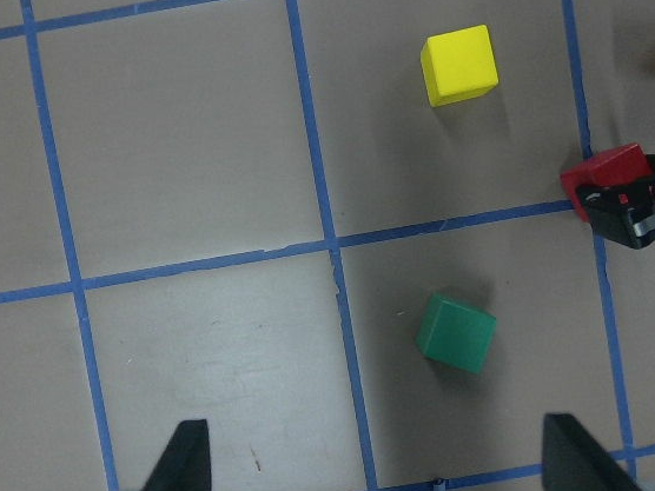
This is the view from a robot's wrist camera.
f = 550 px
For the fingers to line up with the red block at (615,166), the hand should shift 0.218 metres right.
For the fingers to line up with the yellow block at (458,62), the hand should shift 0.090 metres right.
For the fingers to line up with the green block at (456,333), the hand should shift 0.090 metres right.
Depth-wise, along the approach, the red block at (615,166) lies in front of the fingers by 0.296 metres.
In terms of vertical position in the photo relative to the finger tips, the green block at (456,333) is further up.
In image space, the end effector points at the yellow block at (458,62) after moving up.
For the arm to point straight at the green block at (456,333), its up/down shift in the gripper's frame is 0.058 metres down.
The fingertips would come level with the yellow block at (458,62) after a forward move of 0.304 metres.
